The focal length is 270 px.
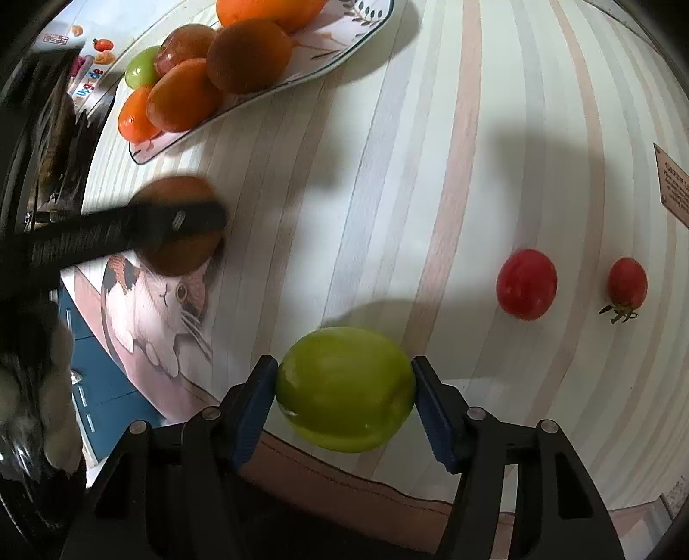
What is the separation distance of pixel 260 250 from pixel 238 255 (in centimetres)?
1.8

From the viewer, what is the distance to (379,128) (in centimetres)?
12.4

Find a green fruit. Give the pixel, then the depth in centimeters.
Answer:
(344, 387), 8.7 centimeters

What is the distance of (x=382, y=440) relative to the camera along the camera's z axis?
0.091 metres

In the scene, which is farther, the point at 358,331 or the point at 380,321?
the point at 380,321

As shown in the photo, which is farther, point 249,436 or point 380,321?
point 380,321

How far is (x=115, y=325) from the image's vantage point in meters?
0.249

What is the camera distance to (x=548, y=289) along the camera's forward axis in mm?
86

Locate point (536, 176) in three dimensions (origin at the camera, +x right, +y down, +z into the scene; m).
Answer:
(0.097, -0.059, 0.098)

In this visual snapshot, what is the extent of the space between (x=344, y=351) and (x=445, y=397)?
1.56 inches

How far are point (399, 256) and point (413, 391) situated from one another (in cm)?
6.4

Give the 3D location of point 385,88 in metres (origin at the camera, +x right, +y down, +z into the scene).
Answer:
(0.025, -0.118, 0.119)

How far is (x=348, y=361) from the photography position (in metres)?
0.091

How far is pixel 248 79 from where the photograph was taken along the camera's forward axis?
112mm

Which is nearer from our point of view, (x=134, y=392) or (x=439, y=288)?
(x=439, y=288)

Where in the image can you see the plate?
[366,34]

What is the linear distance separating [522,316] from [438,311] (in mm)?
41

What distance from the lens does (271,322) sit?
155mm

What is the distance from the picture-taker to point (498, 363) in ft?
0.370
